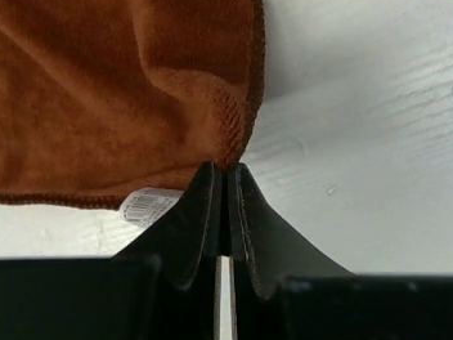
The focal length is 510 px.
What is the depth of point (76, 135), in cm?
22.5
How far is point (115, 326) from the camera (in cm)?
3.2
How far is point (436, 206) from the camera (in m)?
0.20
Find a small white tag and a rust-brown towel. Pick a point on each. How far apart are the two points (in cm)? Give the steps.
Small white tag: at (144, 206), depth ≈ 20.6 cm
Rust-brown towel: at (35, 10), depth ≈ 21.3 cm
Gap in the image plane ≈ 9.4 cm
Depth gap = 21.3 − 20.6 = 0.7 cm
Total distance = √(gap in the image plane² + depth gap²) = √(9.4² + 0.7²) = 9.4 cm
